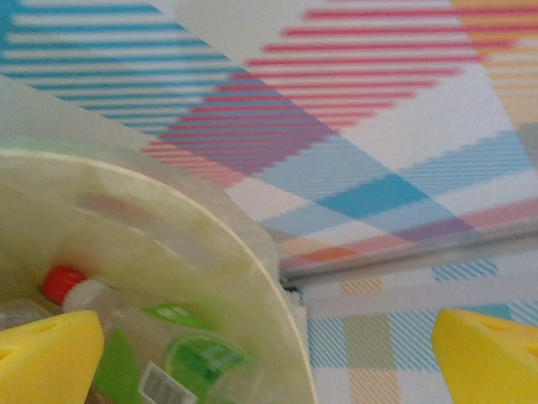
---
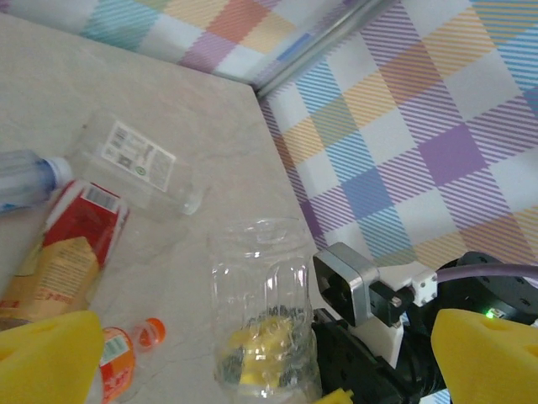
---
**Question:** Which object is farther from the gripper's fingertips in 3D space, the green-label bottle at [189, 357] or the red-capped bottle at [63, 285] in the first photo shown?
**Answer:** the red-capped bottle

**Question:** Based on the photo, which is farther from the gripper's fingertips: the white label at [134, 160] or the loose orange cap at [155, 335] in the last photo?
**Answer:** the white label

